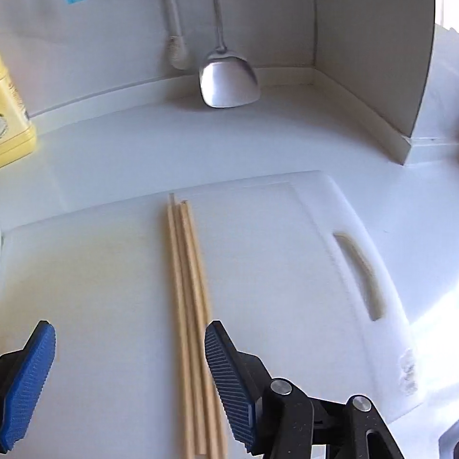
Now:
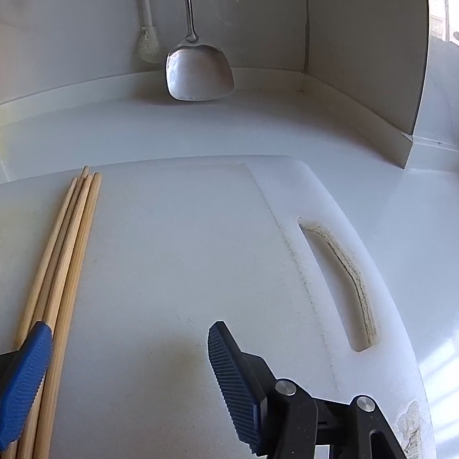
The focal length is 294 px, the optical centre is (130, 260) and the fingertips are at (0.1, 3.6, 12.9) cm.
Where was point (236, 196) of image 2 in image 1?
[290, 215]
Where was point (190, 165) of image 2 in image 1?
[249, 185]
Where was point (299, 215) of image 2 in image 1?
[333, 227]
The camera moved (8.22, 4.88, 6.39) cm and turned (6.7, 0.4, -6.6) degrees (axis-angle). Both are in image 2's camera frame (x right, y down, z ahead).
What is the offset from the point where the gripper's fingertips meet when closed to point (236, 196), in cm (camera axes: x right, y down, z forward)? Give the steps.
Match in image 1: (290, 215)
Lens distortion: significant, but it mostly cancels in the depth
Without the rotation = (290, 215) rotated by (-6.7, -0.4, 6.6) degrees = (288, 268)
Disparity in y = 268 - 196 = 72 px
Pixels from centre = 268 - 260 = 8 px
Depth = (focal length × move down - pixels from centre × move ahead) / disparity = (294 × 4.88 - 8 × 6.39) / 72 = (1434.72 - 51.12) / 72 = 1383.6 / 72 = 19.2 cm
Right of the camera ≈ 7.4 cm
Down from the camera ≈ -4.5 cm
From the fingertips = (right, down, depth) - fingertips = (7.4, -4.5, 19.2) - (0.1, 3.6, 12.9) = (7.3, -8.1, 6.3) cm
Is that point where the fingertips would close? no
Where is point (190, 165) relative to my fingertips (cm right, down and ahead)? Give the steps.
Match in image 1: (249, 185)
Lens distortion: significant, but it mostly cancels in the depth
Without the rotation = (249, 185) rotated by (-6.7, -0.4, 6.6) degrees = (250, 234)
Disparity in y = 234 - 165 = 69 px
Pixels from centre = 234 - 260 = -26 px
Depth = (focal length × move down - pixels from centre × move ahead) / disparity = (294 × 4.88 - (-26) × 6.39) / 69 = (1434.72 - (-166.14)) / 69 = 1600.86 / 69 = 23.2 cm
Right of the camera ≈ 5.0 cm
Down from the camera ≈ -7.9 cm
From the fingertips = (right, down, depth) - fingertips = (5.0, -7.9, 23.2) - (0.1, 3.6, 12.9) = (4.9, -11.5, 10.3) cm
Is that point where the fingertips would close? no
